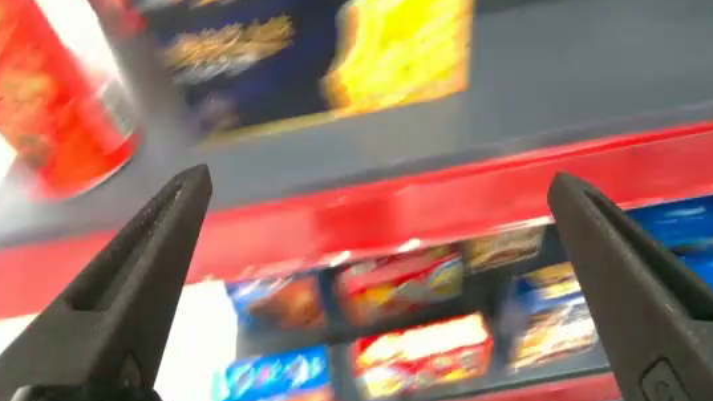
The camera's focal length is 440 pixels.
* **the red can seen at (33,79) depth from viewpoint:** 8 inches.
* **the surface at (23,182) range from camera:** 10 inches.
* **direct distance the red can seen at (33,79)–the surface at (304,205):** 5 inches.
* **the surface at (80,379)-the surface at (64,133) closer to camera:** The surface at (80,379).
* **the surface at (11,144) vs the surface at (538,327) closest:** The surface at (11,144).
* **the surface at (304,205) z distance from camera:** 8 inches.
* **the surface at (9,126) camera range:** 8 inches.
